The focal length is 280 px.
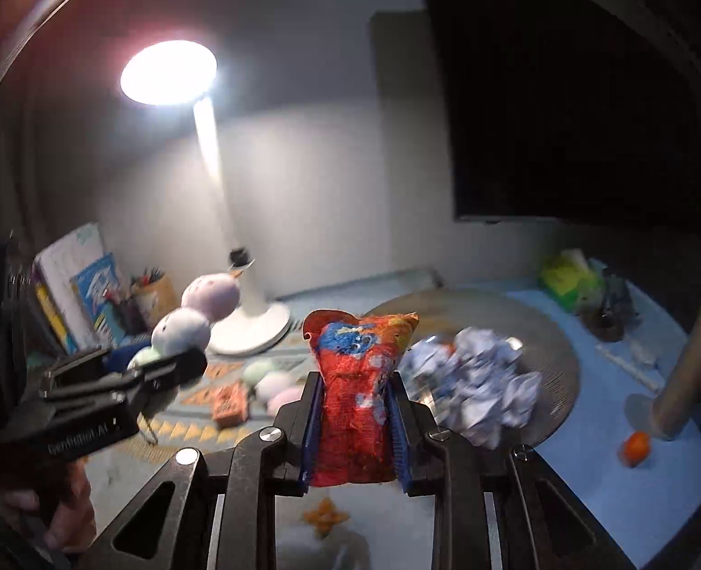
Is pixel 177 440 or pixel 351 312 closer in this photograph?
pixel 177 440

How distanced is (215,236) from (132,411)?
19.56 inches

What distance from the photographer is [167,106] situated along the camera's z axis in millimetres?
391

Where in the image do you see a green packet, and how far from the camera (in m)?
(570, 277), 0.408 m

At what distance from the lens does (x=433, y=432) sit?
0.07m

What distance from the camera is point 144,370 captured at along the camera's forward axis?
113 mm

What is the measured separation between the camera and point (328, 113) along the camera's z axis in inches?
16.59

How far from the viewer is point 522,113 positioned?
0.30m

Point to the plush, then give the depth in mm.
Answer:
(184,332), 143 mm

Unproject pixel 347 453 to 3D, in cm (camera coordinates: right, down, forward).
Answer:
(-0.1, 6.0, 8.8)

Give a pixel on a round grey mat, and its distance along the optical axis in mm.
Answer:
(557, 359), 246 mm

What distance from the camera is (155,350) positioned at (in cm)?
14.3

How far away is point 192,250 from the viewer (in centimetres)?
53.4

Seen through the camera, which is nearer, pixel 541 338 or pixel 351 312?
pixel 541 338

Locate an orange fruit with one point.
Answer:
[636, 448]

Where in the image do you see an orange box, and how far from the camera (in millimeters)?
(232, 405), 308 millimeters

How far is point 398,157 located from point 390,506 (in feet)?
1.64

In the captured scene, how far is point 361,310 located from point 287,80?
0.45 metres

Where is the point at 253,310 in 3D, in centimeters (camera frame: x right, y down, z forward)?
(-18.1, 4.5, 50.0)

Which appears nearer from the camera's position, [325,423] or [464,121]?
[325,423]

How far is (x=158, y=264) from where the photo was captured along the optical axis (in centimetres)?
54.6

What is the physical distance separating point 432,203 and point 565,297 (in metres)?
0.31
